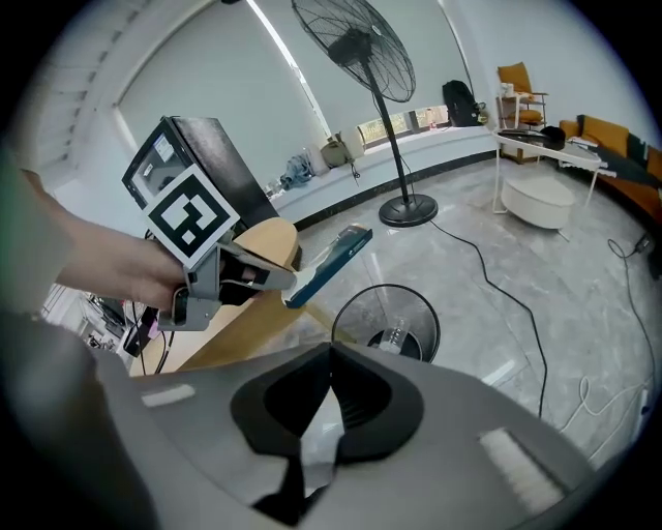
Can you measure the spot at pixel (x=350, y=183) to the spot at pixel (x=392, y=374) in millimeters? 1420 mm
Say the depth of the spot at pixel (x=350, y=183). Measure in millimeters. 1243 mm
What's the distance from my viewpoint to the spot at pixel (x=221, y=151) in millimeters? 587 mm
